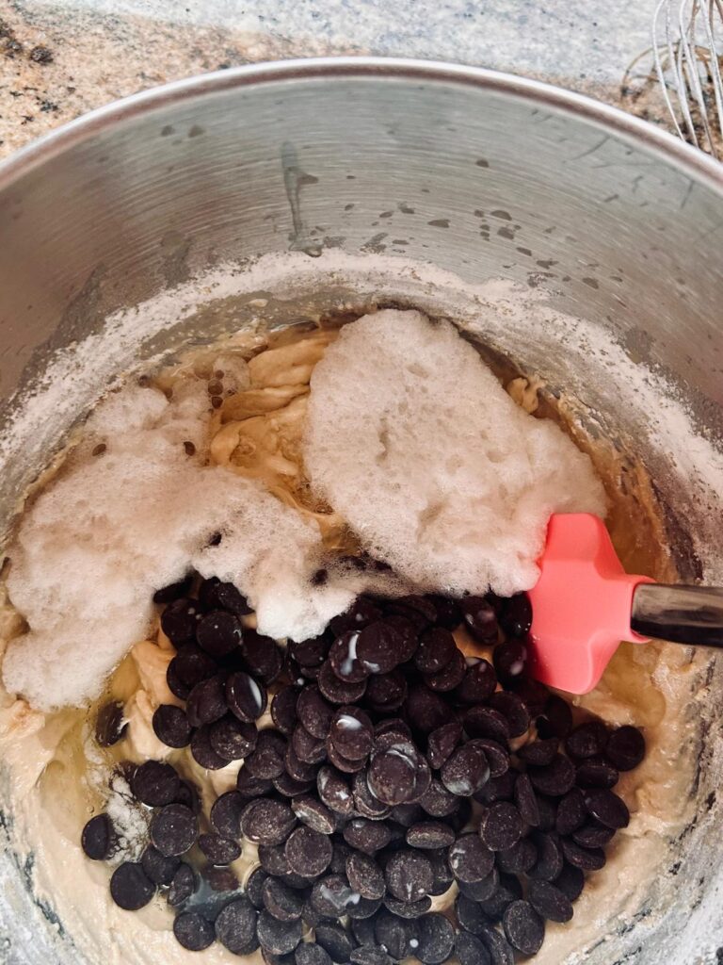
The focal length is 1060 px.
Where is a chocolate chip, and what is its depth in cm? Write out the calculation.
Position in the image: (397, 772)
Edge pixels: (385, 735), (408, 802)
Span in pixels = √((408 - 385)² + (802 - 735)²) = 71 px
Real span ≈ 2.0 cm
Distance = focal length × real span / span in pixels = 1060 × 2.0 / 71 = 29.9 cm
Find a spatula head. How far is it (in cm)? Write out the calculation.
Position in the image: (579, 603)
Edge pixels: (571, 692), (587, 515)
Span in pixels = √((587 - 571)² + (692 - 515)²) = 178 px
Real span ≈ 5.3 cm
Distance = focal length × real span / span in pixels = 1060 × 5.3 / 178 = 31.6 cm
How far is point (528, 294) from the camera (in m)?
0.30
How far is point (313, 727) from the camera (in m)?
0.31
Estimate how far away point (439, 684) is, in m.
0.32
